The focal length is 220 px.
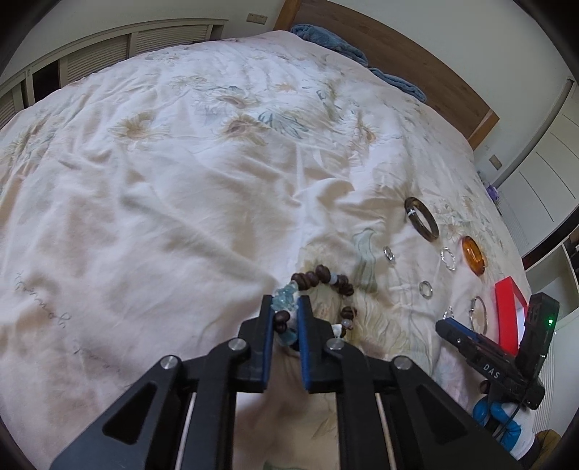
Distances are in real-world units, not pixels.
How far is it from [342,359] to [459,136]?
5.241 ft

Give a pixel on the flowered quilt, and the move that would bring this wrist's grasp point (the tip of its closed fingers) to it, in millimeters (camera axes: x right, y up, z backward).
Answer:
(180, 180), offset (-86, 86, -32)

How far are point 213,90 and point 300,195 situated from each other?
0.893ft

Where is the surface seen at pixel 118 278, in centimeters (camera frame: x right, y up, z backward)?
(-10.9, -2.3, -11.3)

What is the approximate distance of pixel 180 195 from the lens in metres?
0.15

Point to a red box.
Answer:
(508, 314)

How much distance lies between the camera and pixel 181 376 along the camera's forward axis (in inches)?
2.42

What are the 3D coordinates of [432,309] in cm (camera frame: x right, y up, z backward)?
(16.6, -7.5, -20.5)

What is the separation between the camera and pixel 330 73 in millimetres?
686

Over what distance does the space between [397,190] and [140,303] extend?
30.4cm

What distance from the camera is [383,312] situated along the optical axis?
177 mm

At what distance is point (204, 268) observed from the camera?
0.13 m

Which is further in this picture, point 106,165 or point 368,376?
point 106,165

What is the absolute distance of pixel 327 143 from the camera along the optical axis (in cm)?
28.1

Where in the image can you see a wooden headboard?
[398, 47]

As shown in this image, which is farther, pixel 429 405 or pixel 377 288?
pixel 377 288

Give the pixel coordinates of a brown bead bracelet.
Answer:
(325, 279)

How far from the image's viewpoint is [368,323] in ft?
0.54

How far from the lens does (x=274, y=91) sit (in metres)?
0.37

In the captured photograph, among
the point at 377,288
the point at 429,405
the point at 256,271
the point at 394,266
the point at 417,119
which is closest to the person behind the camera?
the point at 429,405

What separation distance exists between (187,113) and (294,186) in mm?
181
